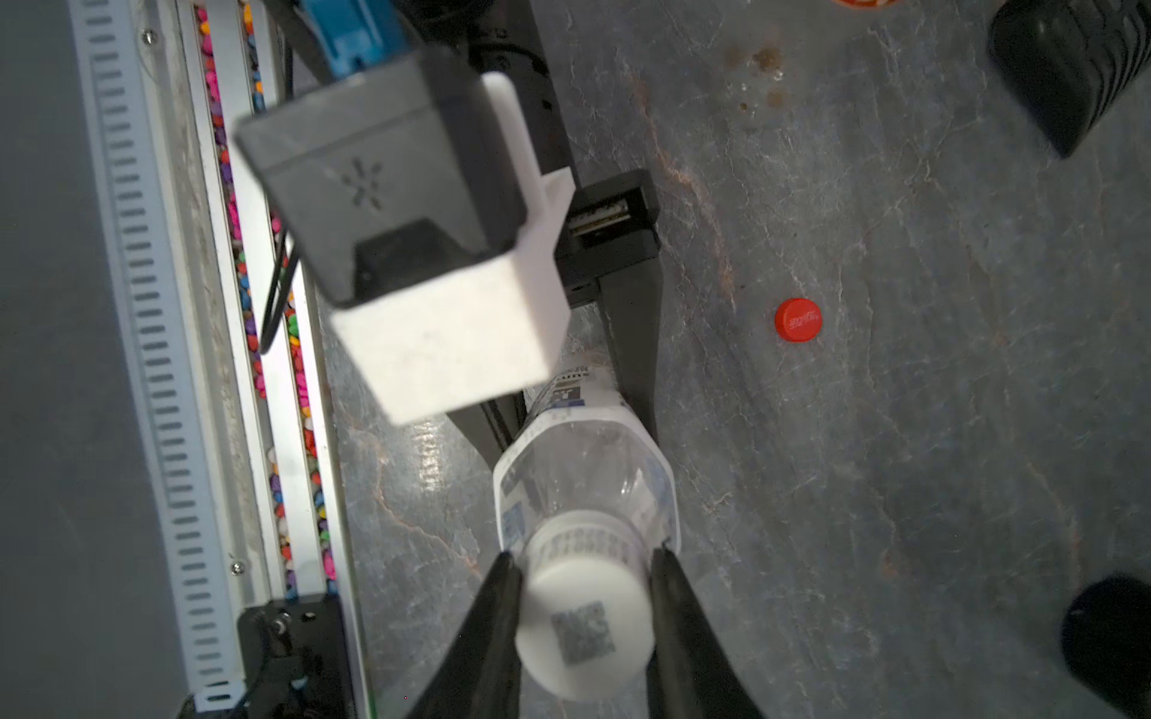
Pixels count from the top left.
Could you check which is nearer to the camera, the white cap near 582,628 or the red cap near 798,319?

The white cap.

